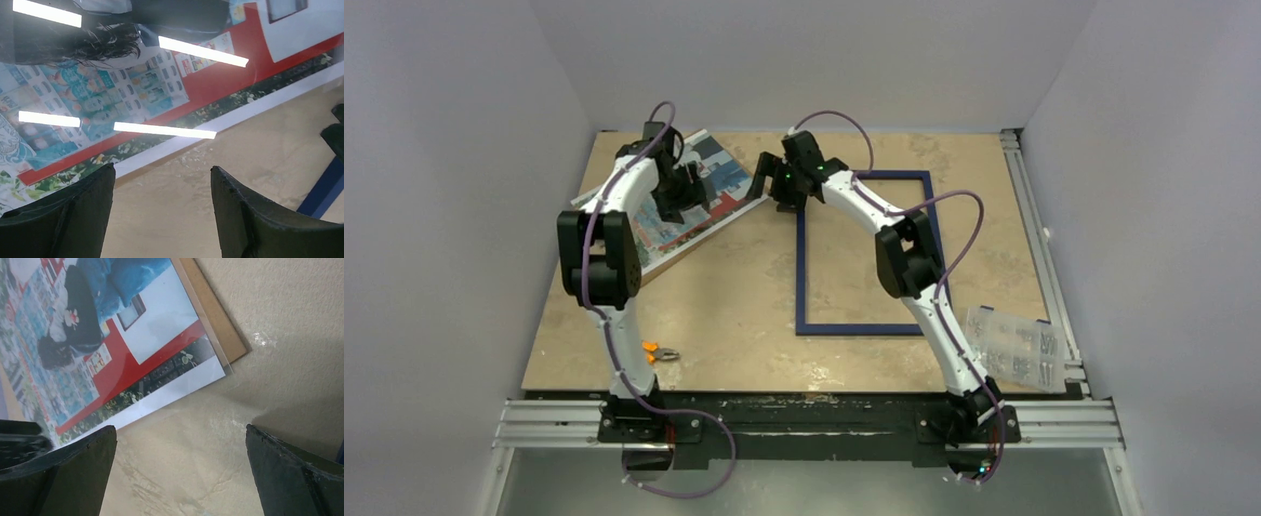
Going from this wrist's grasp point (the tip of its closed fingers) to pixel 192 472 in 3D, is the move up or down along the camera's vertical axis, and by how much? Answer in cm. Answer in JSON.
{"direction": "down", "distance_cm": 4.4}

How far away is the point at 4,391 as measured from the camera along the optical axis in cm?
48.2

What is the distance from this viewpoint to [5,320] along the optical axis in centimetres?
37.3

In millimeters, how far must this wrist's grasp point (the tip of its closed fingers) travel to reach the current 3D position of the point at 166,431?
57

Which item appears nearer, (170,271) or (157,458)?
(170,271)

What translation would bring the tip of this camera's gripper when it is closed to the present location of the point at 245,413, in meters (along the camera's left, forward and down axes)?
(-0.043, 0.003, -0.011)

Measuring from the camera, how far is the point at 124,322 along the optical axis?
0.198 metres

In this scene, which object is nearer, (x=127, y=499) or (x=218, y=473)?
(x=218, y=473)

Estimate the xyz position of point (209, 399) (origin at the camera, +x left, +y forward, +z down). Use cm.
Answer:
(-2.7, 16.6, 0.9)

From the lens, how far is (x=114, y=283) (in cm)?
19.5

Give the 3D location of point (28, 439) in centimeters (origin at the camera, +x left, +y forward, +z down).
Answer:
(12.0, 19.8, 4.4)

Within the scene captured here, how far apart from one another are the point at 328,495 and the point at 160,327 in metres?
0.145

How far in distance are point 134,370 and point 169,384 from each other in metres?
0.039

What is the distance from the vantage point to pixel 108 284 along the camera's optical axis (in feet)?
0.657

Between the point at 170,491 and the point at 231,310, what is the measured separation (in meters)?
0.170

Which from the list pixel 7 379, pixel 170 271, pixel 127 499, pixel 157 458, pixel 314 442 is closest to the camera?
pixel 314 442

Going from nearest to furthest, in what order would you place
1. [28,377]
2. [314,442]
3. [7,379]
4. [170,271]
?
[314,442], [170,271], [28,377], [7,379]

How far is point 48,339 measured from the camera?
29.3 centimetres

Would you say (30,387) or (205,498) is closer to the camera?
(205,498)

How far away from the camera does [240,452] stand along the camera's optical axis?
6.30 inches

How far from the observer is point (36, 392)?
359mm

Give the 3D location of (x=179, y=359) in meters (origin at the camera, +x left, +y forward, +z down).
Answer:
(-0.006, 0.170, -0.020)

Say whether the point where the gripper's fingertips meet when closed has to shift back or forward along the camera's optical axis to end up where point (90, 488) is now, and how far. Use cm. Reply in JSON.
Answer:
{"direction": "back", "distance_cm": 4.0}

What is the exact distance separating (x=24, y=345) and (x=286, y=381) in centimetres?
35.9

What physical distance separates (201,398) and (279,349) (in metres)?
0.064

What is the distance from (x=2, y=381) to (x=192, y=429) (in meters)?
0.454

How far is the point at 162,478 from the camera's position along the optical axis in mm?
223
